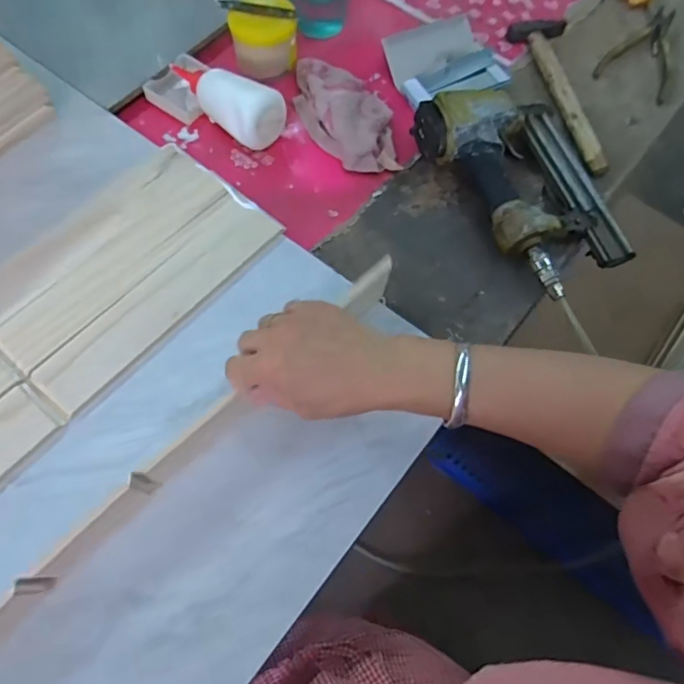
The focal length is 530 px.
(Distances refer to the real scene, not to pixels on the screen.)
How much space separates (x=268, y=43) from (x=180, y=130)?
14.6 centimetres

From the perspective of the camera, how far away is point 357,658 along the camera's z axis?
45.2cm

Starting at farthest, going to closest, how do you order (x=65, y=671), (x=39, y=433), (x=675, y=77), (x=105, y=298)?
(x=675, y=77) > (x=105, y=298) > (x=39, y=433) > (x=65, y=671)

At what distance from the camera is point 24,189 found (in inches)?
21.86

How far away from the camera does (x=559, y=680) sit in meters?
0.243

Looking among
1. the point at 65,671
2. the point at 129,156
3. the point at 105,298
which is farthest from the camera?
the point at 129,156

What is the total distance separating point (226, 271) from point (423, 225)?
0.218m

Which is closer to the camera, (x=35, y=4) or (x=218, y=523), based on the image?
(x=218, y=523)

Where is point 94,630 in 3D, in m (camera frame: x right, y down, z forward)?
(-0.186, 0.217, 0.388)

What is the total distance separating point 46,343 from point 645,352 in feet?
2.599

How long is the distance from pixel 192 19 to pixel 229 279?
15.56 inches

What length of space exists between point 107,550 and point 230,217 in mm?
332

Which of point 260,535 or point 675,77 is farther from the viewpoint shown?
point 675,77

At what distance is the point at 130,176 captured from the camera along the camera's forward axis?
0.568 meters

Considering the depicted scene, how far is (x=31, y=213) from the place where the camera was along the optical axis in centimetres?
54.2

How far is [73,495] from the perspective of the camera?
43.3cm

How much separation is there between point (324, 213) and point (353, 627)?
1.418ft

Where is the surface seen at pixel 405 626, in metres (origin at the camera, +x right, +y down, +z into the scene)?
(0.117, 0.519, 0.952)

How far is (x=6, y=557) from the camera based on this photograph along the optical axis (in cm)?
41.2

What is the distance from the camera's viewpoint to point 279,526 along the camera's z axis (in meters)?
0.433

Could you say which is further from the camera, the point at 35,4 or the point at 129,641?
the point at 35,4

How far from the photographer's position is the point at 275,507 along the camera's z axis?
439mm

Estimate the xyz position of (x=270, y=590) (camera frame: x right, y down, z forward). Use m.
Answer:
(-0.057, 0.198, 0.415)
